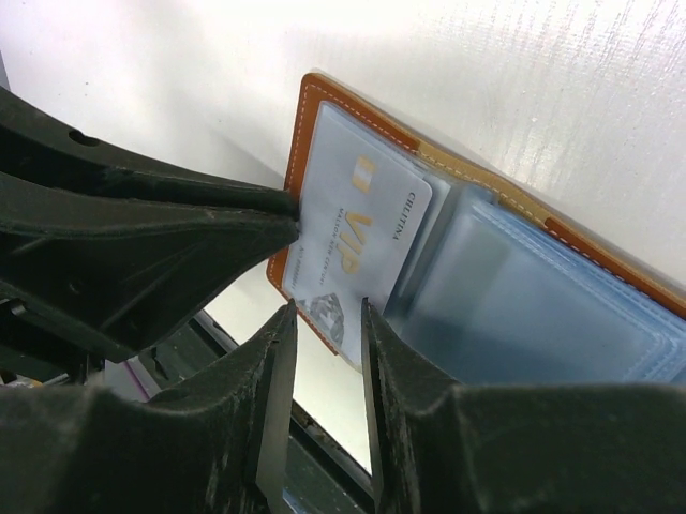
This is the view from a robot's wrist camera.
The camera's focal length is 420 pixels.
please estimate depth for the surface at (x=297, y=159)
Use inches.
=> Approximately 6.7 inches.
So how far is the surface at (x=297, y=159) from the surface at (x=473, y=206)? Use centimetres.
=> Just about 8.0 centimetres.
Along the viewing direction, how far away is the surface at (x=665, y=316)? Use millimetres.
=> Around 93 millimetres.
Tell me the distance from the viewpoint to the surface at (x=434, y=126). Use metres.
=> 0.128 metres.
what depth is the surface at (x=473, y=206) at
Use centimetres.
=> Close to 11.7 centimetres.
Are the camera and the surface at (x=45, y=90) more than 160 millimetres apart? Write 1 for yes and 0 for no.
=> 1
